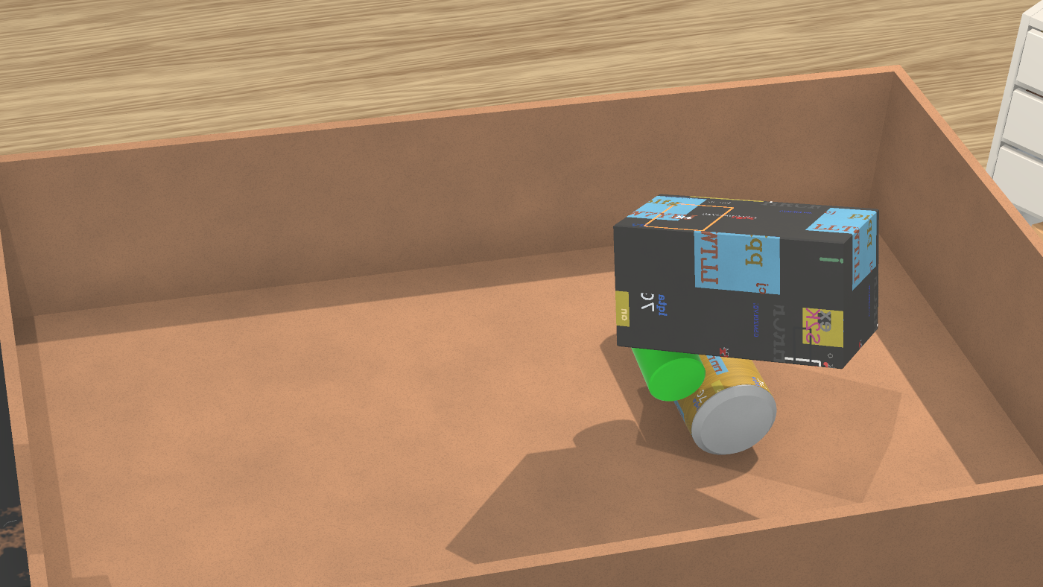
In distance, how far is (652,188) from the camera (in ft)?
4.439

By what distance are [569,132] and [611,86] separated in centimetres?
192.9

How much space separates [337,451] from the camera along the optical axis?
3.915 feet

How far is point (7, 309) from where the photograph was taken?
1094 mm

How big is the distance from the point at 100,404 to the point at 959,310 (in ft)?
1.778

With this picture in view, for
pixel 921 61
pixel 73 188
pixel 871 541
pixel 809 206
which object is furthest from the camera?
pixel 921 61

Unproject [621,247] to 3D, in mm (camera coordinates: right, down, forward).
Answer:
(55, -25, 1118)

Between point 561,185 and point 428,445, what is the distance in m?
0.221

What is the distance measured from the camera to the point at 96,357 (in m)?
1.248

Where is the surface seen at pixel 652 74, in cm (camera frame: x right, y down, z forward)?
(21.0, -35.2, 325.7)

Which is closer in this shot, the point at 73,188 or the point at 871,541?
the point at 871,541

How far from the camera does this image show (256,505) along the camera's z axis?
1153mm

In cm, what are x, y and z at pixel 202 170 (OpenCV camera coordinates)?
(-19.6, -7.5, 124.7)

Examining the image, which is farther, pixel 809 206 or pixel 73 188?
pixel 73 188

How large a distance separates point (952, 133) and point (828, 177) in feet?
0.392

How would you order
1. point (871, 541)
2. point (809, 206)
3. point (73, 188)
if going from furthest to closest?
1. point (73, 188)
2. point (809, 206)
3. point (871, 541)

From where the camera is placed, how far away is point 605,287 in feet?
4.381

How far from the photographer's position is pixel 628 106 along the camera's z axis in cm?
130.7

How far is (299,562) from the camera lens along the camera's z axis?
1.119 metres

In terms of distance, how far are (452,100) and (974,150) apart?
81.1 cm

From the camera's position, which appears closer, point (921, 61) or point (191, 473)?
point (191, 473)

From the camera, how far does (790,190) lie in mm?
1387

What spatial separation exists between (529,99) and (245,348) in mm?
1950
